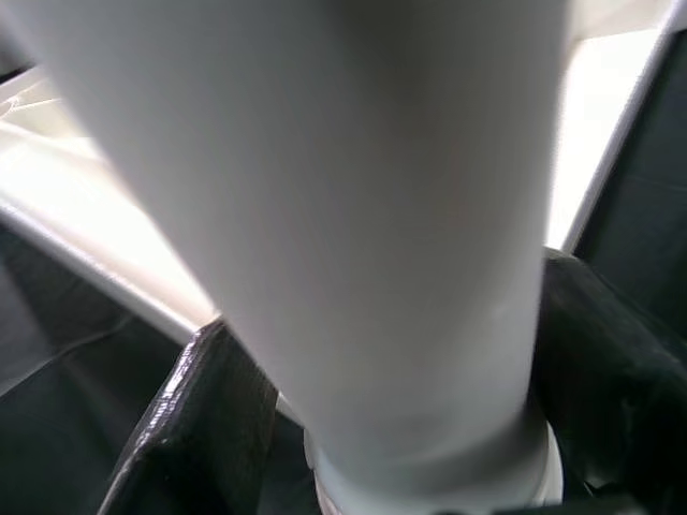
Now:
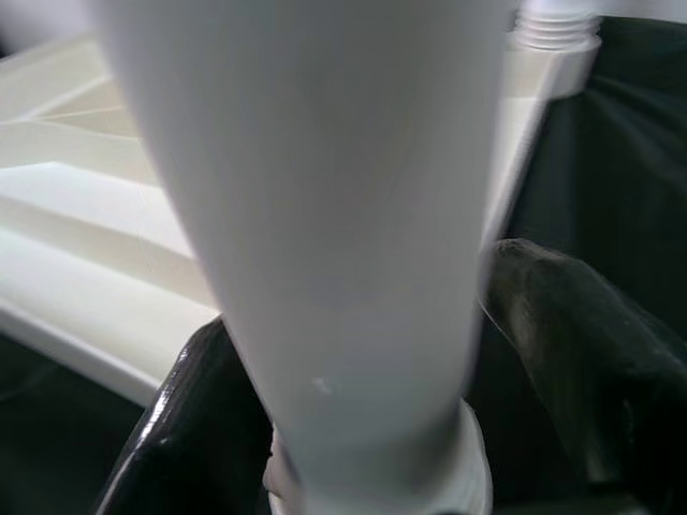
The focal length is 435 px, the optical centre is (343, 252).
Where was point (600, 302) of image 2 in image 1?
on the gripper
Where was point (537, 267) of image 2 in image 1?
on the gripper
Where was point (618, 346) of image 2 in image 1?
on the gripper
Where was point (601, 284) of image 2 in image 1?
on the gripper
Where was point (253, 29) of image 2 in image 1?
out of view
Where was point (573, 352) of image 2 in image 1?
on the gripper
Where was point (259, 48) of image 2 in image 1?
out of view
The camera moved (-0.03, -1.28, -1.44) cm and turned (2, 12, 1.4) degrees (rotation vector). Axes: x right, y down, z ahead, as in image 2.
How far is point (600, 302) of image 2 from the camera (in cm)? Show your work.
Same point in image 1: it moves with the camera, so can't triangulate
Depth: about 6.4 cm
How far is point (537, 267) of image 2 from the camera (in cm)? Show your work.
Same point in image 1: it moves with the camera, so can't triangulate
Depth: about 7.7 cm
